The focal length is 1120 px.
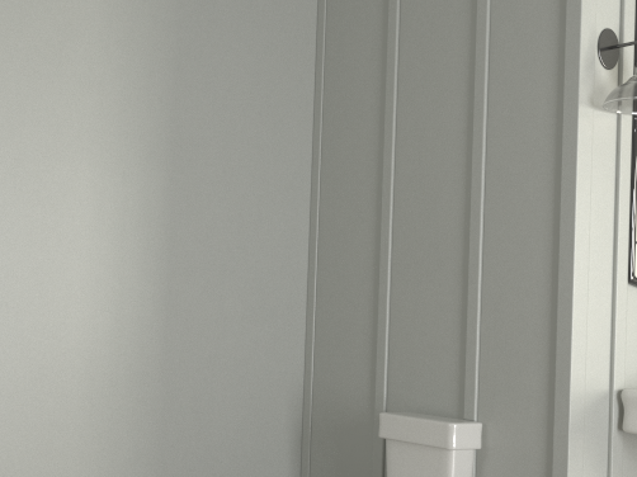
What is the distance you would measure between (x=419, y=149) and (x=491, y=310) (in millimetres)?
588

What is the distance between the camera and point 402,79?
3.53 meters

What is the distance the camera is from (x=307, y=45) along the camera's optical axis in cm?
388

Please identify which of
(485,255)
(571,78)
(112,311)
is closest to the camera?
(571,78)

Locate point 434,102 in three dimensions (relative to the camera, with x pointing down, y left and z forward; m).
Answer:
(-0.41, -0.35, 3.40)

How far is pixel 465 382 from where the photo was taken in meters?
3.20

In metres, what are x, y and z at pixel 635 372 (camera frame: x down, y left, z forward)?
(0.37, -0.87, 3.05)

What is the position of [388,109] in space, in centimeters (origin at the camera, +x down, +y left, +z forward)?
(-41, -22, 356)

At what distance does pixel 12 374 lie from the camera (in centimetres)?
322

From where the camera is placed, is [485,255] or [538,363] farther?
[485,255]

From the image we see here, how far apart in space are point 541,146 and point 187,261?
1.20m

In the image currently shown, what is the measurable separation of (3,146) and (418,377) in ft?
4.56

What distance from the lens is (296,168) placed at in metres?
3.84

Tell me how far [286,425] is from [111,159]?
1077 mm

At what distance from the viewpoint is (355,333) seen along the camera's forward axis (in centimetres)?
363

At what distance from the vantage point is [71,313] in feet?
10.9

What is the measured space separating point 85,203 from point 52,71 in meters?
0.40

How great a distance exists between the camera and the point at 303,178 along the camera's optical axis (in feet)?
12.7

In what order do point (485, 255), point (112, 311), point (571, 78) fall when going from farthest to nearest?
point (112, 311) > point (485, 255) > point (571, 78)

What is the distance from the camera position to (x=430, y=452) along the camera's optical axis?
3136 mm

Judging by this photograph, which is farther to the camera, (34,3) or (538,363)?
(34,3)

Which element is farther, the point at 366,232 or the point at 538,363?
the point at 366,232

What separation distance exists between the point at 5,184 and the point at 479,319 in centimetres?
141
